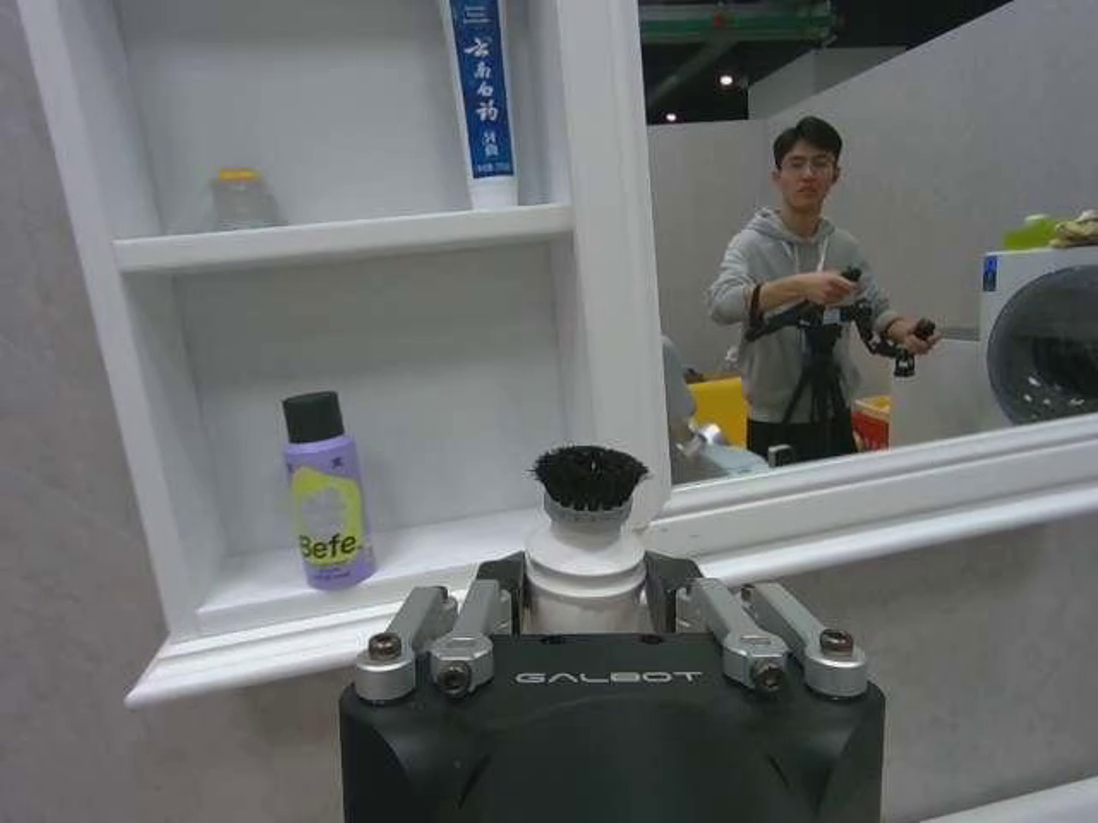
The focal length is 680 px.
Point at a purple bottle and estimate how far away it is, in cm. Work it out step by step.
Pixel: (321, 455)
Edges: (311, 393), (341, 586)
Span in the image = √((341 - 311)² + (586 - 393)²) = 195 px
Real span ≈ 11.3 cm
Distance = focal length × real span / span in the image = 680 × 11.3 / 195 = 39.4 cm
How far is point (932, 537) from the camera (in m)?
0.447
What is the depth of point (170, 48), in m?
0.387
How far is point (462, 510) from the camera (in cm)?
48.0
